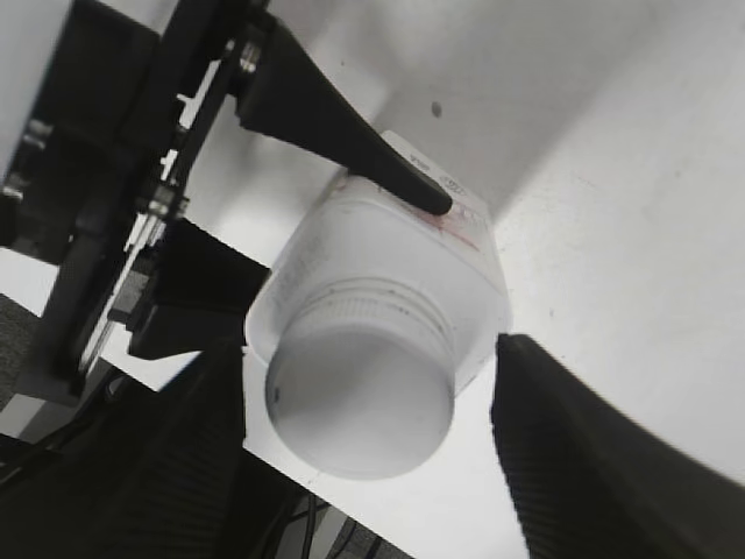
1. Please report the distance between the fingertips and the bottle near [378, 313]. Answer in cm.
1.8 centimeters
